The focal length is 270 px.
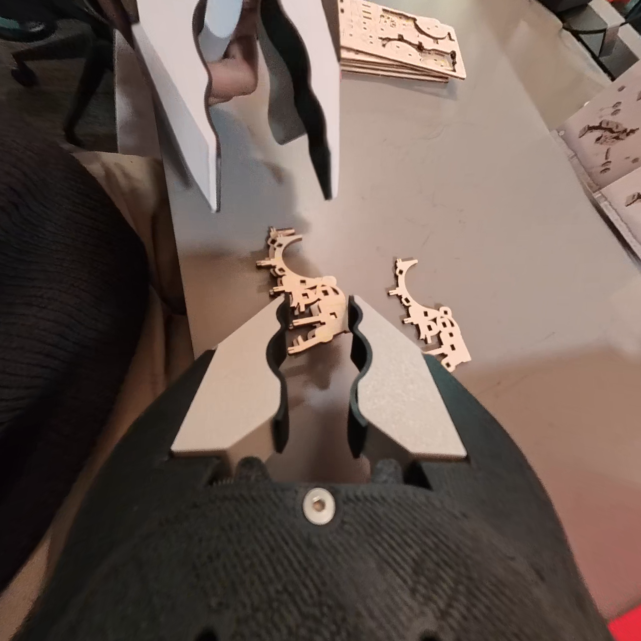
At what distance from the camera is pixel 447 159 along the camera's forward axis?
0.251m

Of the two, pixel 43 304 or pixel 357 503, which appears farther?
pixel 43 304

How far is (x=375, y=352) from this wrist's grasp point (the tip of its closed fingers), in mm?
67

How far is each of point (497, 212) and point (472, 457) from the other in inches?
9.86

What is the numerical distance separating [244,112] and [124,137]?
0.646 m

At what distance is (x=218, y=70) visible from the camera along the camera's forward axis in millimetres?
158

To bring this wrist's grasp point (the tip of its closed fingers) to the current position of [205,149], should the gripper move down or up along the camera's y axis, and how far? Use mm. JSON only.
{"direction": "up", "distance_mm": 56}

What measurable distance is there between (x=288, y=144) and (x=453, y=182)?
14.8 centimetres

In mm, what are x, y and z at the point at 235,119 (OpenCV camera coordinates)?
(-68, -162, 217)

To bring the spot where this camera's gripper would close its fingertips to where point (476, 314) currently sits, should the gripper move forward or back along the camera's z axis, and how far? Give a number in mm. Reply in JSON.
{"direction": "forward", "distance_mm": 45}

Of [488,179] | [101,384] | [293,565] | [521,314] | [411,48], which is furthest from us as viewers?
[411,48]

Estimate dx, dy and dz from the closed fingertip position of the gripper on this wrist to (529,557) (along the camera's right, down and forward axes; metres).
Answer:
(0.036, 0.056, -0.106)

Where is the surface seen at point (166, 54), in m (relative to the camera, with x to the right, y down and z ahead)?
(-0.058, -0.100, 0.101)

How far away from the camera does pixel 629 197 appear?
25.0 cm

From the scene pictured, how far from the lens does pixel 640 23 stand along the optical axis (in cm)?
187.8

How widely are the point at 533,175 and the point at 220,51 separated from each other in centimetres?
29.3

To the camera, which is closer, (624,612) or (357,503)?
(357,503)

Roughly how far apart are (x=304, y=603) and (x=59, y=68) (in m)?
1.840

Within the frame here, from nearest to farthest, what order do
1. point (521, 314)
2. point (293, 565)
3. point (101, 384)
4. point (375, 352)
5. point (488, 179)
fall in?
point (293, 565) < point (375, 352) < point (101, 384) < point (521, 314) < point (488, 179)

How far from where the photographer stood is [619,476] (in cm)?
17.5

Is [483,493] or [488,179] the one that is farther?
[488,179]

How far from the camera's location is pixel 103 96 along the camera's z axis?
3.549 ft

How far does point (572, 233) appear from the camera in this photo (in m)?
0.249

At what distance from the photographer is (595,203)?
0.271 m

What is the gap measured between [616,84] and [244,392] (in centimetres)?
42.9

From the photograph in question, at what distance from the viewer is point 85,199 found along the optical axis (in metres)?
0.177

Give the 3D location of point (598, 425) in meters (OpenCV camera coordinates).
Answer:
(0.190, 0.072, 0.184)
